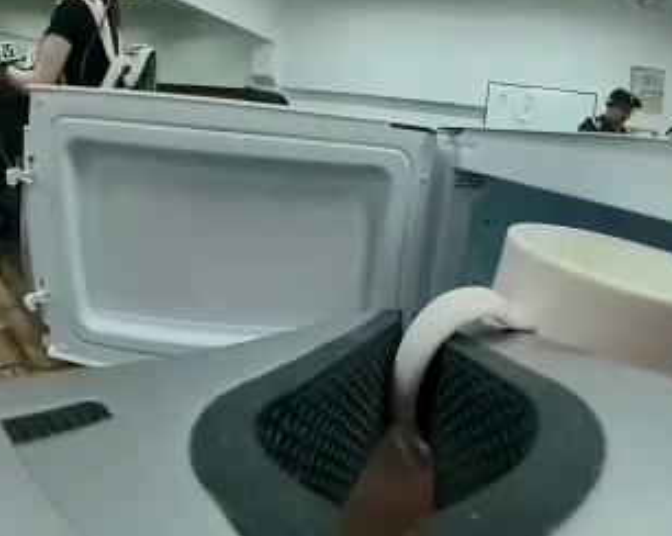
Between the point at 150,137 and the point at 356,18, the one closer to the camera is the point at 150,137.
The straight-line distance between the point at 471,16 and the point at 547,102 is 1.54 m.
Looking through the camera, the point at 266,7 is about 3.74 m away.
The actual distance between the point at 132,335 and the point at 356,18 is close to 4.76 m.
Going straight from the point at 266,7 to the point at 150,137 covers 4.99 m.
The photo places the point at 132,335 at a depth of 0.30 m.
